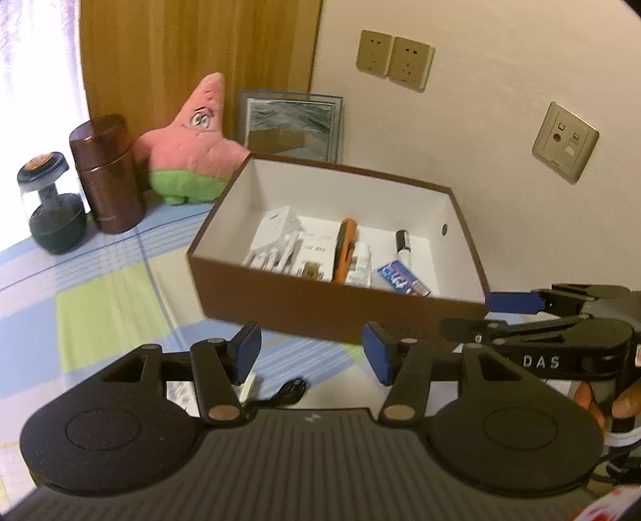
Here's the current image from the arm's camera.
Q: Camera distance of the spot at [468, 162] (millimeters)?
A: about 424 millimeters
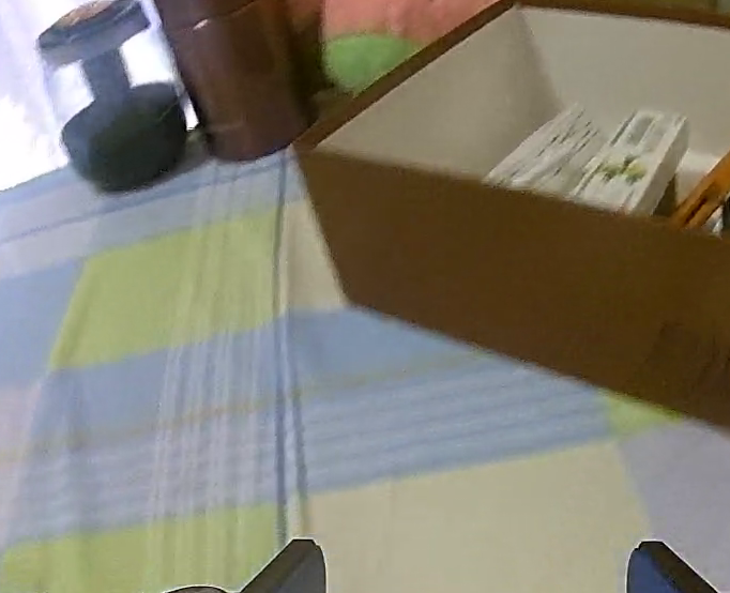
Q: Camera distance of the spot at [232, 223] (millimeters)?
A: about 626 millimeters
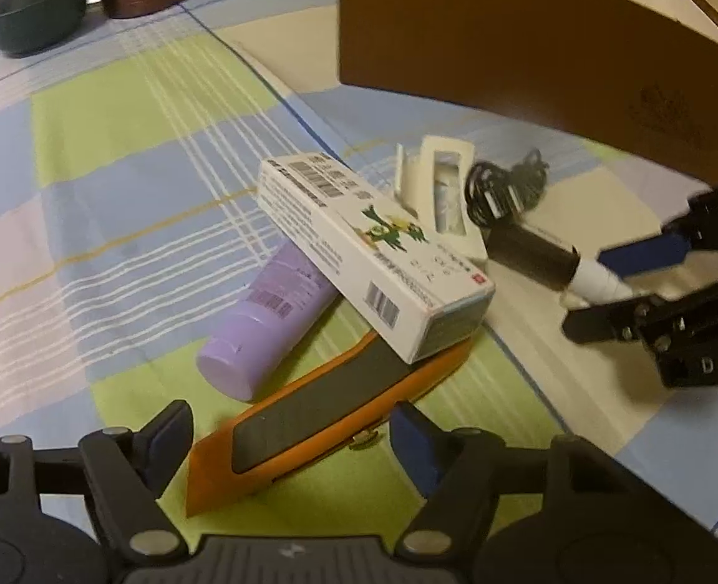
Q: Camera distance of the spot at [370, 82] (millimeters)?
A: about 310 millimeters
